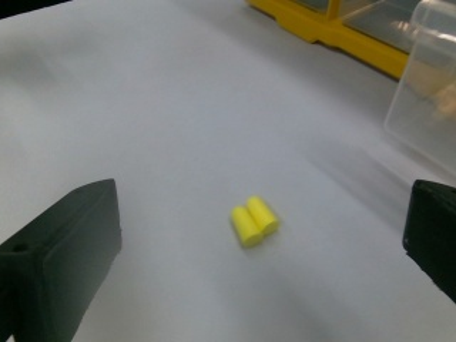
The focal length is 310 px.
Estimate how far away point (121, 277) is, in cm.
17.2
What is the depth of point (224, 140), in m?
0.234
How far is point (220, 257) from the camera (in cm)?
17.5
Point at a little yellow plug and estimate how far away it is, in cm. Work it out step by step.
Position in the image: (247, 230)
Opposite edges: (234, 209), (254, 244)
Size in pixels = sqrt((254 - 234)**2 + (244 - 209)**2) = 40 px
Real size ~ 2.3 cm
Distance = focal length * real size / size in pixels = 310 * 2.3 / 40 = 17.8 cm
